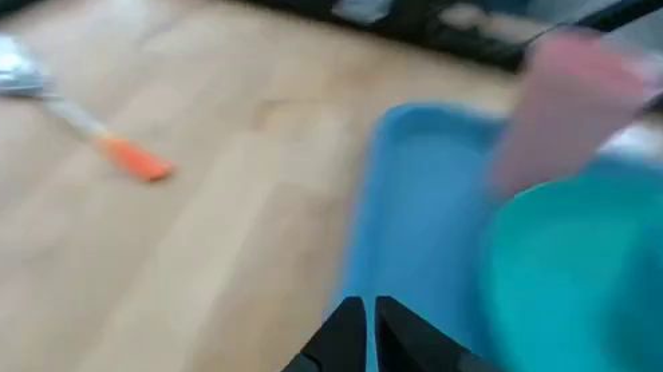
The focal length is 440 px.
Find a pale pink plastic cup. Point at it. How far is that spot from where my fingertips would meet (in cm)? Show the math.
Where the fingertips would meet: at (365, 310), depth ≈ 11.0 cm
Pale pink plastic cup: at (543, 154), depth ≈ 30.1 cm
Forward = object depth − fingertip depth = 30.1 − 11.0 = 19.1 cm
Right of the fingertips ≈ 14.2 cm
Down from the fingertips ≈ -7.5 cm
Distance = √(forward² + right² + down²) = √(19.1² + 14.2² + (-7.5)²) = 25.0 cm
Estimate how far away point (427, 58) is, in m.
0.502
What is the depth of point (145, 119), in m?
0.340
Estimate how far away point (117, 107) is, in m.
0.344
